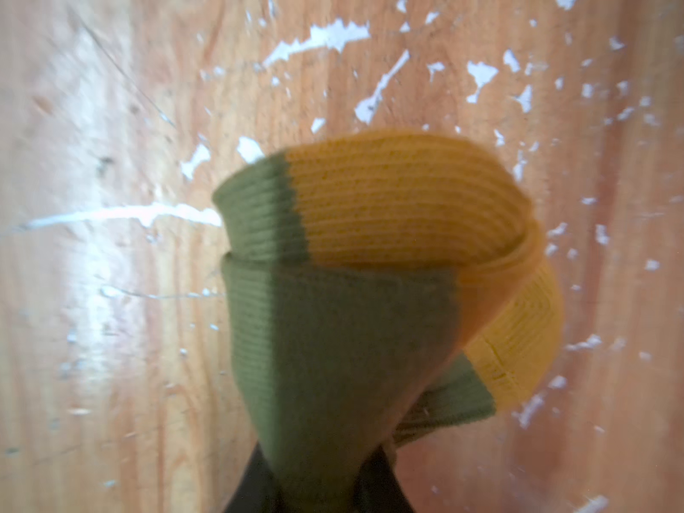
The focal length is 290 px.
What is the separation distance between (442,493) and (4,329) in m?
0.18

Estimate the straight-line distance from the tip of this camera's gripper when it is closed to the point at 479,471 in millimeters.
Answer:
107

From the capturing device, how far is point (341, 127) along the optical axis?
99 mm

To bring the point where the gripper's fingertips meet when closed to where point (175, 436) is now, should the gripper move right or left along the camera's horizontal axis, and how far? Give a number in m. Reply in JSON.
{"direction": "left", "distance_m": 0.048}

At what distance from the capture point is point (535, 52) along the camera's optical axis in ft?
0.40

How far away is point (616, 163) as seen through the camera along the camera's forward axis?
149 millimetres

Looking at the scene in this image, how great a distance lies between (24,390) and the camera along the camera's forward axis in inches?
3.05

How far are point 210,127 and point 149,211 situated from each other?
3.0 centimetres

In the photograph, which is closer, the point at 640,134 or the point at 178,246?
the point at 178,246

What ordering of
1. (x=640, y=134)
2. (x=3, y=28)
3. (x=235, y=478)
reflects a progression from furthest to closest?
(x=640, y=134) → (x=235, y=478) → (x=3, y=28)

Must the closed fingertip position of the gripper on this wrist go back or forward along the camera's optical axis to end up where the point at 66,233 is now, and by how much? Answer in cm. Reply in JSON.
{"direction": "back", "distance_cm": 2.0}

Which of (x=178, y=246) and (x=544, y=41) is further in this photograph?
(x=544, y=41)

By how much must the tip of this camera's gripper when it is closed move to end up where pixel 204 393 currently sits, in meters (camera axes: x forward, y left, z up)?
(0.001, 0.038, 0.004)

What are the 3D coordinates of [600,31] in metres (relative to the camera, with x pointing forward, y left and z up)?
(0.133, -0.112, 0.092)

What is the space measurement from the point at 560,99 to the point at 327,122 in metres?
0.11

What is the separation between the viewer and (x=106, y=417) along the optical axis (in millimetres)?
86

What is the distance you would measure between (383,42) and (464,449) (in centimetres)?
16.7

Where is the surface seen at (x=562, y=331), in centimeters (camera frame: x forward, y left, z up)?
(15.5, -10.9, -3.5)

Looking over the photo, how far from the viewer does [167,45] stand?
0.08 m

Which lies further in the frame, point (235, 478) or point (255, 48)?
point (235, 478)

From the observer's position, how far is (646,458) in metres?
0.20

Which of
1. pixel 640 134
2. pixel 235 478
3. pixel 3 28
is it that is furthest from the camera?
pixel 640 134

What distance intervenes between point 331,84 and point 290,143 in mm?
24

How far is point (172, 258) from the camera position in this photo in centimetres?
8.6

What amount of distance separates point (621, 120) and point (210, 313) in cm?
19.9

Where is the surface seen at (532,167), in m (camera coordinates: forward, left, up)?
(0.132, -0.082, 0.036)

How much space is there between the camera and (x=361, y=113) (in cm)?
10.0
